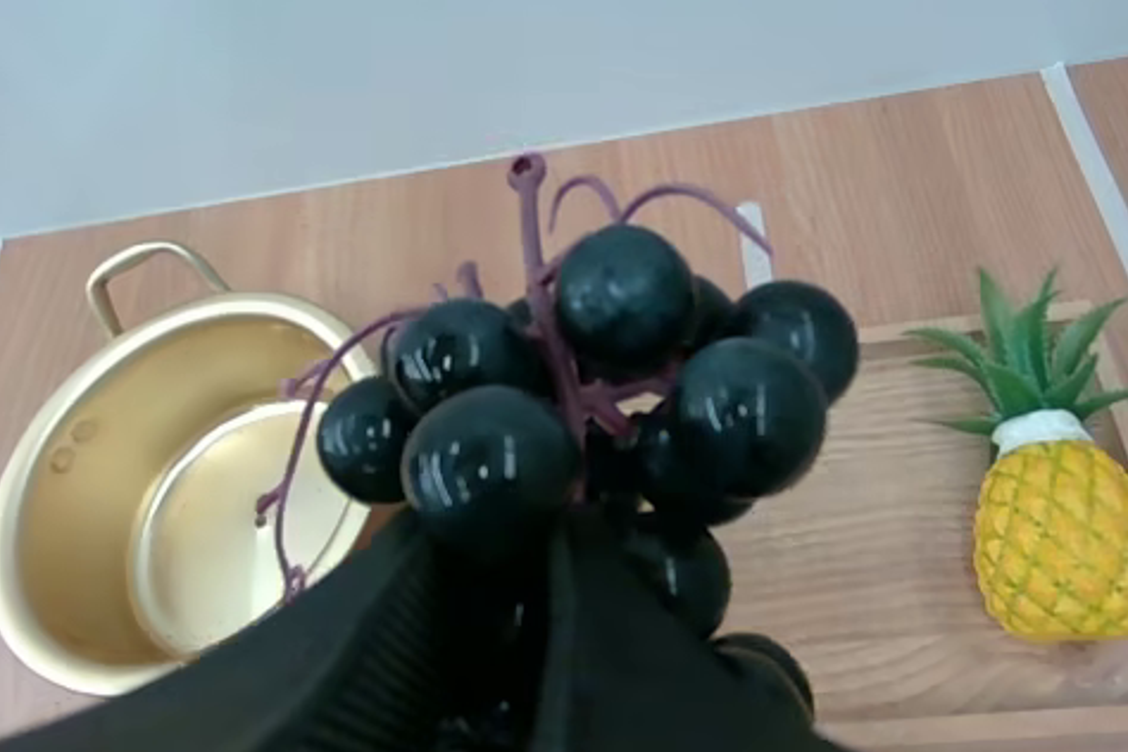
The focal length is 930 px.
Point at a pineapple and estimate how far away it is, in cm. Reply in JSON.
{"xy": [1067, 539], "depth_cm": 28.9}
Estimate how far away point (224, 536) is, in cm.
41.9
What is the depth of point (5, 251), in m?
0.557
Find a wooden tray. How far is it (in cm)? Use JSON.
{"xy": [850, 567], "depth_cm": 35.4}
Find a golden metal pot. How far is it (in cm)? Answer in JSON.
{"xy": [132, 558], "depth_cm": 41.5}
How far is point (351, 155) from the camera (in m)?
0.514
